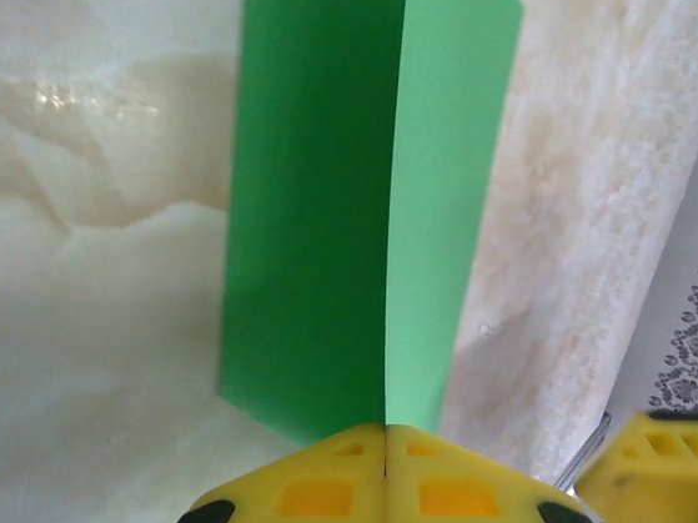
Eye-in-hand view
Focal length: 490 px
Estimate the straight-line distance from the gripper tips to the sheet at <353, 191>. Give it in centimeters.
4.9
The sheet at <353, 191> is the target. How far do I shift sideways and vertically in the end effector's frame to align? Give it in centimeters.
0.6 to the left and 4.5 up
